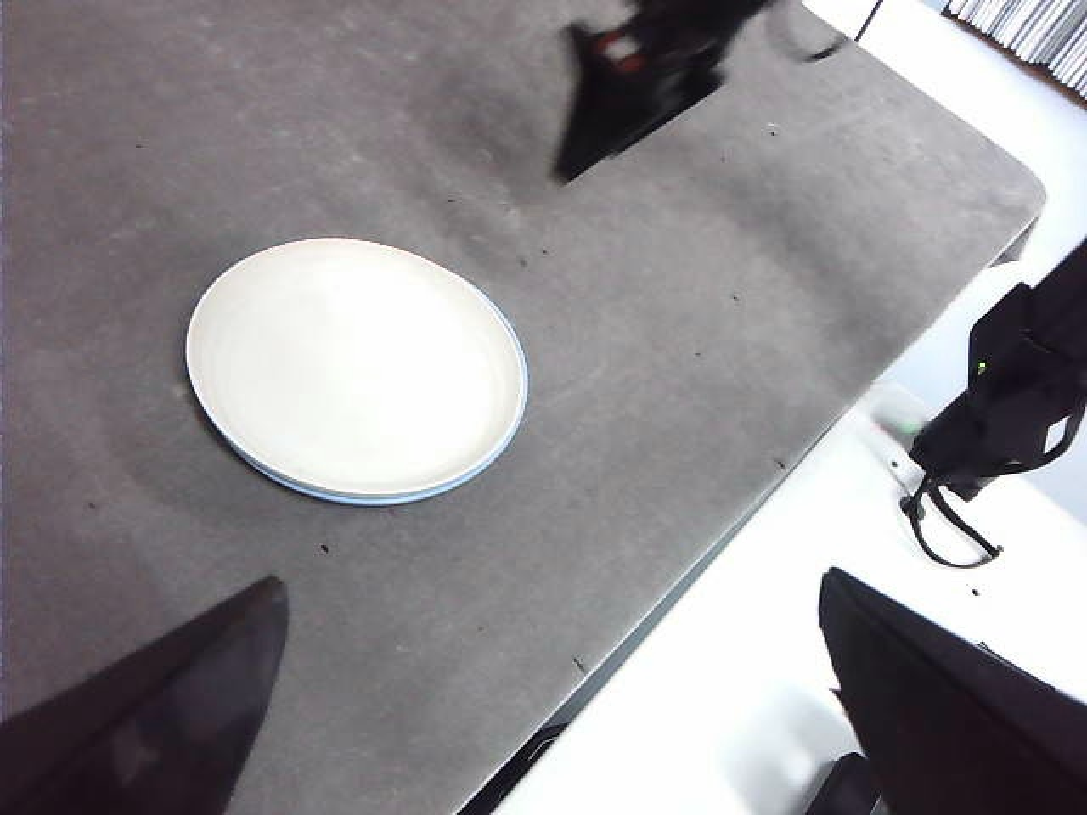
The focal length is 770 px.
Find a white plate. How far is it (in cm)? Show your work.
Pixel: (357, 369)
Endpoints: (188, 344), (524, 400)
Size in pixels = sqrt((524 - 188)^2 + (400 - 344)^2) = 341 px
Real size: about 21.2 cm
Depth = focal length * real size / size in pixels = 770 * 21.2 / 341 = 47.9 cm
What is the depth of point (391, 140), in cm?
65.1
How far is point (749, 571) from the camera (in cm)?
50.4
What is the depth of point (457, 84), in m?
0.720
